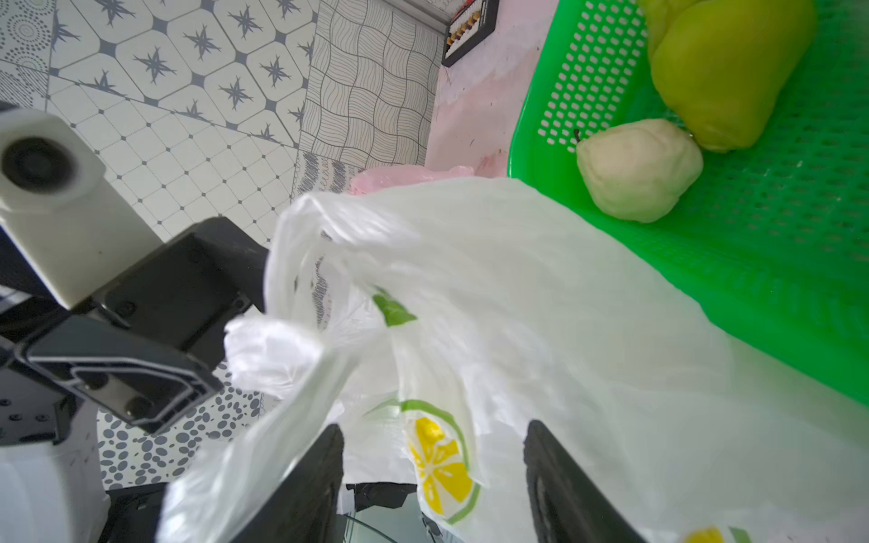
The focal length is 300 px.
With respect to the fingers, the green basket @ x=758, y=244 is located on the right.
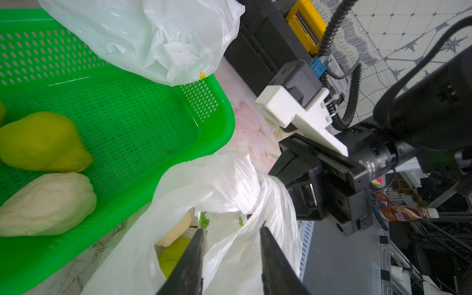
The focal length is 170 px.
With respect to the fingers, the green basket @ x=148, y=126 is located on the left.
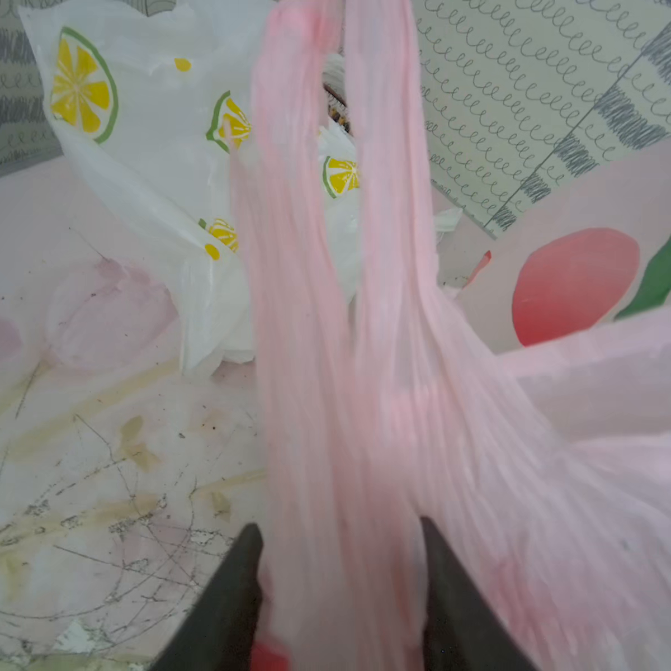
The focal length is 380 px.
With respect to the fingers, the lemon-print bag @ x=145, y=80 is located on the left.
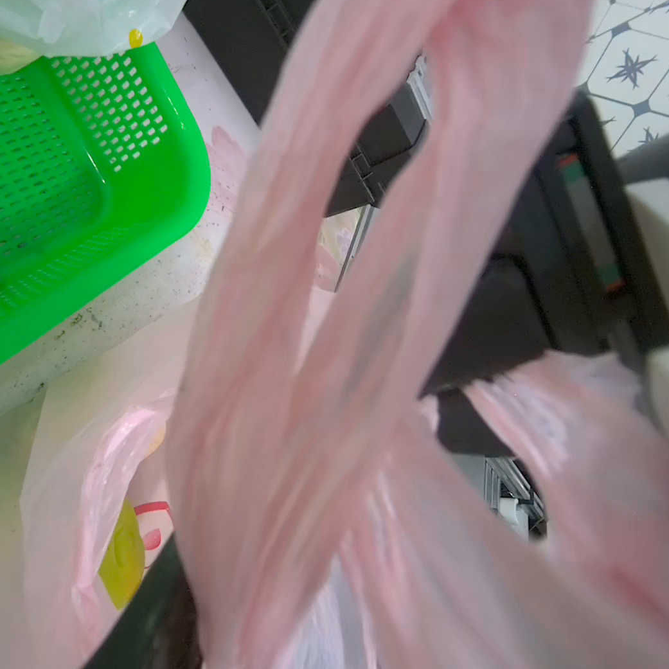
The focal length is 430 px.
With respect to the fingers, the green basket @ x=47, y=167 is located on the left.
